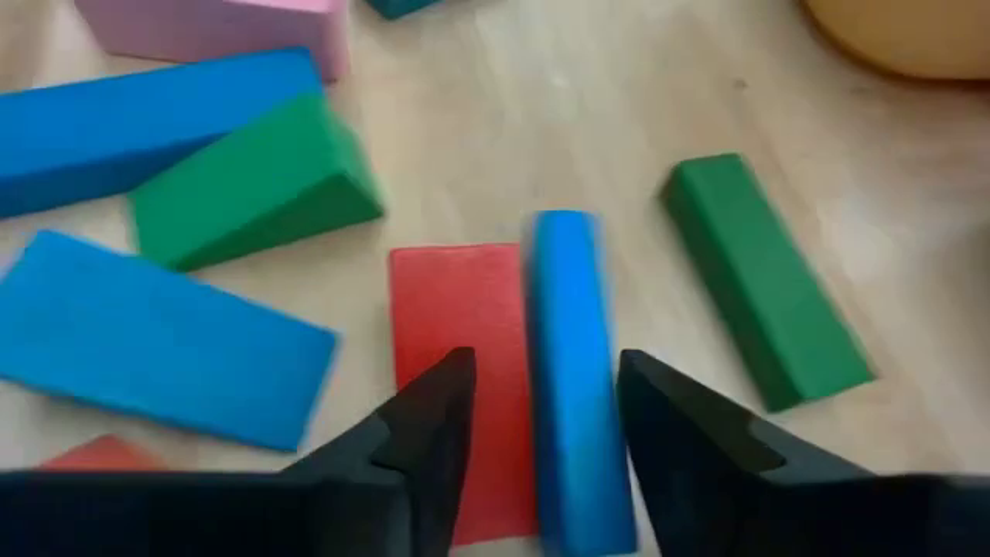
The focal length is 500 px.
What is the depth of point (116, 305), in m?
0.10
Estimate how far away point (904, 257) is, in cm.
14.7
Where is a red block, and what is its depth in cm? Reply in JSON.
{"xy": [458, 308], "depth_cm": 10.0}
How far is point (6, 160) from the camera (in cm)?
10.6
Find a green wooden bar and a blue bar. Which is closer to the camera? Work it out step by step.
Green wooden bar: at (798, 348), depth ≈ 11.5 cm
Blue bar: at (582, 472), depth ≈ 8.8 cm
Depths: 8.8 < 11.5
Closer to the camera: blue bar
